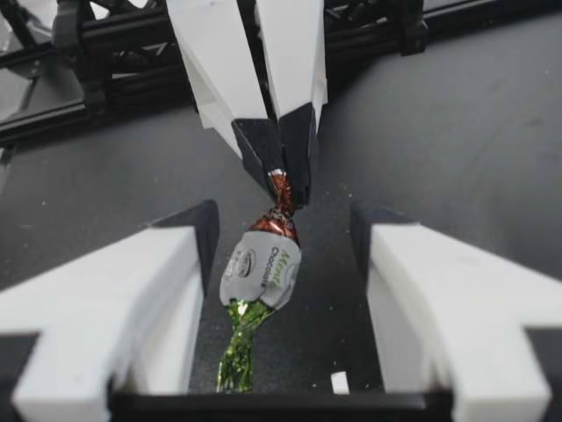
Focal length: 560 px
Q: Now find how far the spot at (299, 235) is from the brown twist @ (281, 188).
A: 26.8 cm
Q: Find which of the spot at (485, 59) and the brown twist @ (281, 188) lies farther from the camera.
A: the spot at (485, 59)
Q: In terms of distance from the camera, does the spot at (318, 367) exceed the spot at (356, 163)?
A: no
